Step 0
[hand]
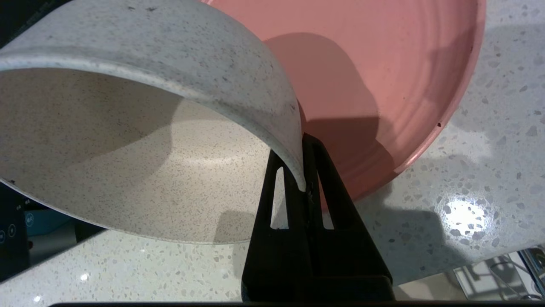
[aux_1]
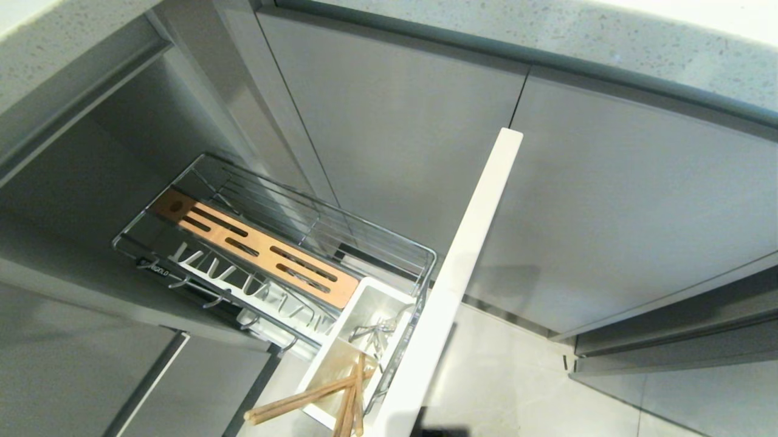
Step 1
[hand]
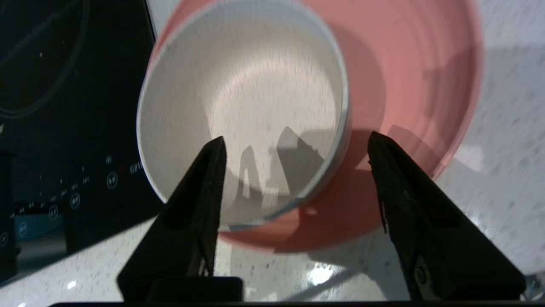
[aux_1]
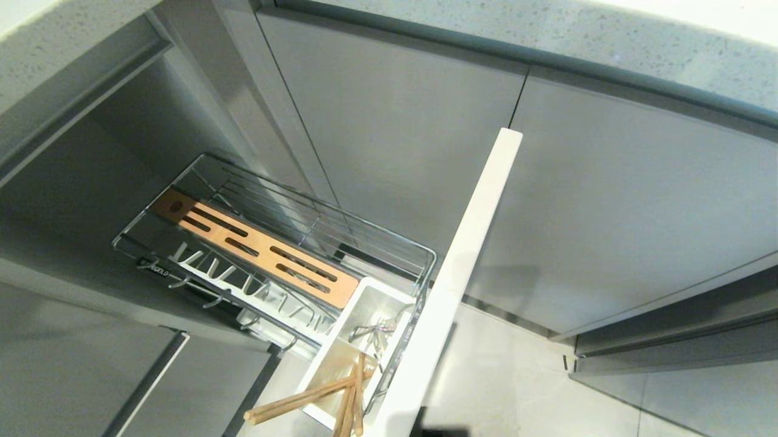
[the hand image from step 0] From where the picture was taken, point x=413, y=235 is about 15 centimetres away.
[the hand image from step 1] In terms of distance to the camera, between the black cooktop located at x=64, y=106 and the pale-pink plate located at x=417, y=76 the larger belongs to the black cooktop.
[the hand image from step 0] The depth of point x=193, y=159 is 19 centimetres.
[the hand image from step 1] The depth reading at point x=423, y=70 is 16 centimetres.
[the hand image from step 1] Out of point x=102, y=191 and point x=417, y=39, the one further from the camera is point x=102, y=191.
